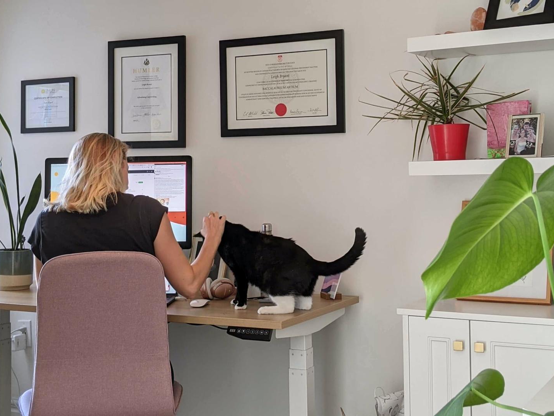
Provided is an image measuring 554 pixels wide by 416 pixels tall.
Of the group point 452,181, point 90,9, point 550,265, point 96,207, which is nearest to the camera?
point 550,265

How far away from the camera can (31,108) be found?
3.11 meters

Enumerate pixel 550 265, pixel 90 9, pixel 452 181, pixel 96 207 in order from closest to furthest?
pixel 550 265, pixel 96 207, pixel 452 181, pixel 90 9

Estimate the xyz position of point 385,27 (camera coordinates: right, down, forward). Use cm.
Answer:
(43, -71, 245)

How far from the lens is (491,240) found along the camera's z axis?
41cm

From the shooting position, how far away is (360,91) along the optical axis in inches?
98.1

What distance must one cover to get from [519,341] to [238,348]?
1.27 metres

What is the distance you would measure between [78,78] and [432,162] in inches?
71.0

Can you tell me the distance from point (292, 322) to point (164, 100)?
52.9 inches

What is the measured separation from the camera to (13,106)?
3176mm

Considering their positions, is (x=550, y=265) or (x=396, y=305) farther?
(x=396, y=305)

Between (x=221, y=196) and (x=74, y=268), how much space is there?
1.13m

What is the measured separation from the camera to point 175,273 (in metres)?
2.02

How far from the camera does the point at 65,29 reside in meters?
3.06

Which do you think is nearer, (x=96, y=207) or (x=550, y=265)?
(x=550, y=265)

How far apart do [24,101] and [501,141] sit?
229 cm

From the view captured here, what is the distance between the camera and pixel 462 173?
84.2 inches

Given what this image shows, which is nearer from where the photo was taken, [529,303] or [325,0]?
[529,303]

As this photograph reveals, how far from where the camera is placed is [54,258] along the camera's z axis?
66.3 inches

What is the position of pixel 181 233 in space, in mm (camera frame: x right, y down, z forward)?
(-405, 108, 2630)

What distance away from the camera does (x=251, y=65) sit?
266 cm

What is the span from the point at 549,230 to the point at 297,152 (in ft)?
7.19
